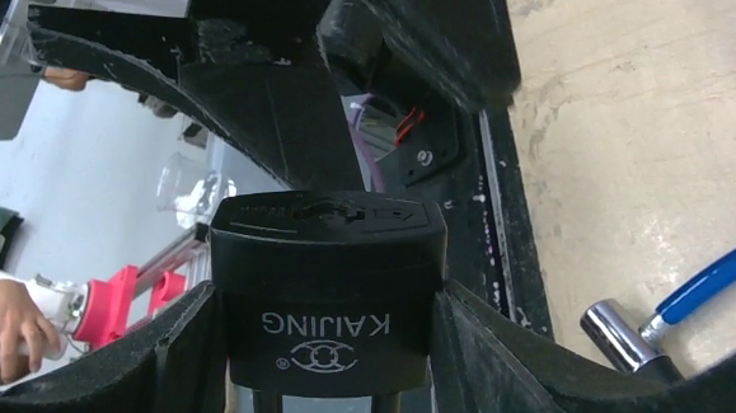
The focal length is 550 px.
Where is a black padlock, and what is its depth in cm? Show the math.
Pixel: (327, 258)
Edge pixels: (327, 195), (327, 397)
Size in pixels = 397 - 195 = 202 px
Physical size: about 4.7 cm
Distance = focal length * physical size / size in pixels = 550 * 4.7 / 202 = 12.8 cm
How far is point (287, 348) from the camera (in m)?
0.123
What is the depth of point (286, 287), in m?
0.121
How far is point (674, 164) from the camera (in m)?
0.315
